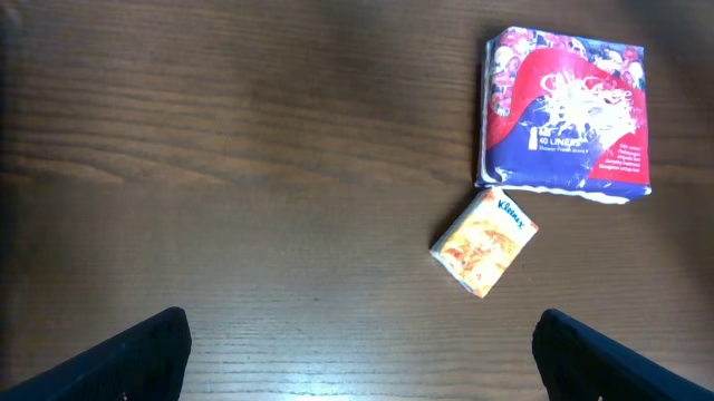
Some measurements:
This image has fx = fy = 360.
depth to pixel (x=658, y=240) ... 34.0 centimetres
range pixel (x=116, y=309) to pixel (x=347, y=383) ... 18.3 centimetres
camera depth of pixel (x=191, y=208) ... 27.9 centimetres
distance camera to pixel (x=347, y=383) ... 28.6 centimetres
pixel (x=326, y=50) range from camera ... 30.6 centimetres
